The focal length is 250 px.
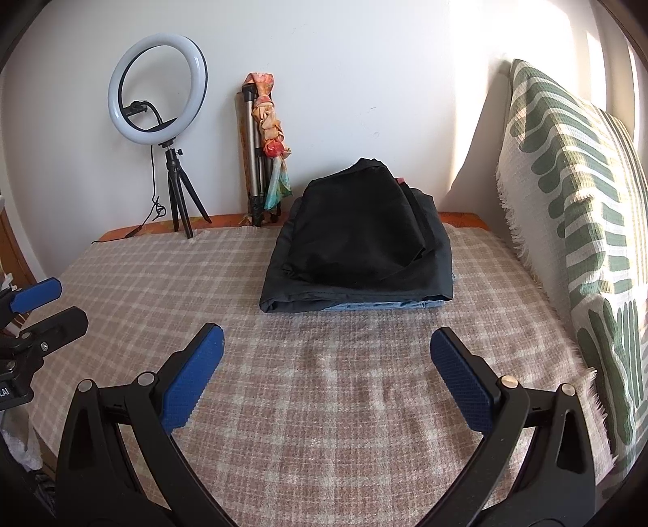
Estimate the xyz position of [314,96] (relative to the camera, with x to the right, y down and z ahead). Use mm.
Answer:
(-23, -325, 432)

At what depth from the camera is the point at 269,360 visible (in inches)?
10.26

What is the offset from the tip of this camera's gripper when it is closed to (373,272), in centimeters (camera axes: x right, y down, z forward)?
(4.9, -2.2, 13.3)

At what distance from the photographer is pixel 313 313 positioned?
31.8 centimetres

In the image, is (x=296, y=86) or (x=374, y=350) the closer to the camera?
(x=374, y=350)

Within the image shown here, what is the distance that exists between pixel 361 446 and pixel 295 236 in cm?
29.5

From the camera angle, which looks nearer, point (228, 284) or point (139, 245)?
point (228, 284)

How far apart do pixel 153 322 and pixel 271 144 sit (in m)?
0.368

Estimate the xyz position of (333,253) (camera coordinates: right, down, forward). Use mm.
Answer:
(8, -5, 289)

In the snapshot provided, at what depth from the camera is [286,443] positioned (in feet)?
0.593

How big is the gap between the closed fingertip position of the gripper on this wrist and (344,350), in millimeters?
155

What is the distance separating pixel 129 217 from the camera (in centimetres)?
61.2

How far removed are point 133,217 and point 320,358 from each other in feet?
2.409

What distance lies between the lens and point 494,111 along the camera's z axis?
1.308 ft

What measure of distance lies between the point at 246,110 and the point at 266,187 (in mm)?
165

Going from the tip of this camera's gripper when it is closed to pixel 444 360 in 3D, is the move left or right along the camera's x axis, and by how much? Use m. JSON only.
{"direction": "right", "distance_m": 0.048}

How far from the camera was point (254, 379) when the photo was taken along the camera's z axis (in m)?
0.239

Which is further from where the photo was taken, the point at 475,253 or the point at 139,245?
the point at 139,245

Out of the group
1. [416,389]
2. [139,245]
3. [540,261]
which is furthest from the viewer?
[139,245]

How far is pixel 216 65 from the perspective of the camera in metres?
0.384

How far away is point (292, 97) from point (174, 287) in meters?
0.423

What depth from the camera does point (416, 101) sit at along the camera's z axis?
42.0 cm

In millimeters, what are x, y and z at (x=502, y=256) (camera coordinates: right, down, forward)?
(336, -5, 393)

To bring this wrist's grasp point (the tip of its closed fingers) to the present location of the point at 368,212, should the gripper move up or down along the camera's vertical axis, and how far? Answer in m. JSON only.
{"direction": "up", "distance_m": 0.101}

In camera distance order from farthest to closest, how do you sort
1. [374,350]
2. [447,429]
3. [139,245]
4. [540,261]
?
[139,245] > [540,261] > [374,350] > [447,429]

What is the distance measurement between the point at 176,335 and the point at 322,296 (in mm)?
205

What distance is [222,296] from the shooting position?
0.349 m
